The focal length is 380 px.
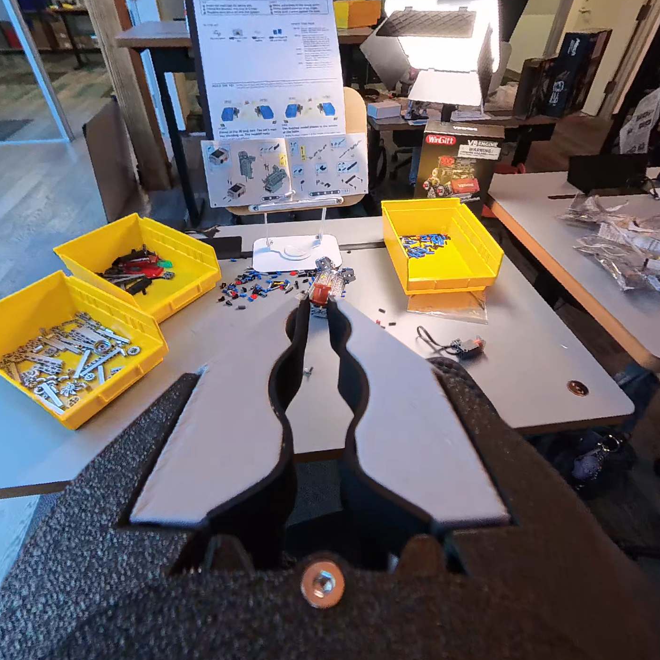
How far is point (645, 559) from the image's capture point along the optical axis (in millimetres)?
1126

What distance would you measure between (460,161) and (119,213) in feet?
8.114

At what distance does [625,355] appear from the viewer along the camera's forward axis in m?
1.748

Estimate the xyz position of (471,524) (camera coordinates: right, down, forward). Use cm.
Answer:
(2.3, 3.3, 6.3)

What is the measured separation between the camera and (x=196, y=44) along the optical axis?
764 mm

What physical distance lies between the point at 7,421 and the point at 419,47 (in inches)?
43.91

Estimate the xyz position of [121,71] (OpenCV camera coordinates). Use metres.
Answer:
(-1.323, -1.626, 2.425)

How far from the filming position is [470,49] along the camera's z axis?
33.48 inches

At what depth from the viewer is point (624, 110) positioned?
2.132m

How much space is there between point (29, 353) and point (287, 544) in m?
0.621

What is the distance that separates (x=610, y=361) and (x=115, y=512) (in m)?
2.110

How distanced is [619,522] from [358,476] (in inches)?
61.65

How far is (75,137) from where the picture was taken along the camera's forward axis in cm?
388.6

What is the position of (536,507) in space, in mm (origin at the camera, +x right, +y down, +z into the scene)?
(35, 31, 66)

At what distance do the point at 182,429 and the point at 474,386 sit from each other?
654 mm

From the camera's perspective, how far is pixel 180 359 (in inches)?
28.80

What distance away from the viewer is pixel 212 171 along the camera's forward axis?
0.774 meters

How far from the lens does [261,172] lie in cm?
81.4
